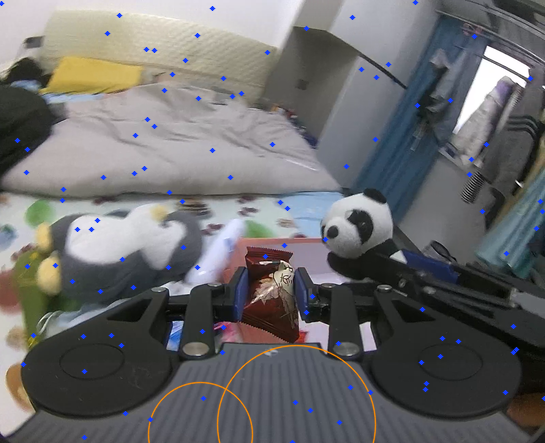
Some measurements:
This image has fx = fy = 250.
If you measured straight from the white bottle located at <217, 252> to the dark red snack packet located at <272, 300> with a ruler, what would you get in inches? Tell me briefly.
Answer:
approx 14.6 inches
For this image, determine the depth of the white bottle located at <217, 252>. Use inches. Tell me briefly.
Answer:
About 19.5 inches from the camera.
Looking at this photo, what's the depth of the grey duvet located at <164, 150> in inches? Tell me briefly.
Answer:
26.7 inches.
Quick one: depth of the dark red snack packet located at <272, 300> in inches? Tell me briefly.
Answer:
5.6 inches or so.
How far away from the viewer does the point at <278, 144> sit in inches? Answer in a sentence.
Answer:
I'd say 47.6 inches.
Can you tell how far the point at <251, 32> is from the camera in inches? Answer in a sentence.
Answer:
It's roughly 64.5 inches from the lens.
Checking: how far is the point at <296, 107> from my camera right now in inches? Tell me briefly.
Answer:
Somewhere near 86.9 inches.
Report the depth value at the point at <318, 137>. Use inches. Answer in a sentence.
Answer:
I'd estimate 80.4 inches.
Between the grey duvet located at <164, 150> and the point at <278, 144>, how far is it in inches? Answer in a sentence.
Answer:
That's roughly 25.7 inches.
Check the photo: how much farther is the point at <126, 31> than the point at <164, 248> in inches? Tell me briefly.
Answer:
30.9 inches more distance.
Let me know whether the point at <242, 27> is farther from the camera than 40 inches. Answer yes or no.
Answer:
yes
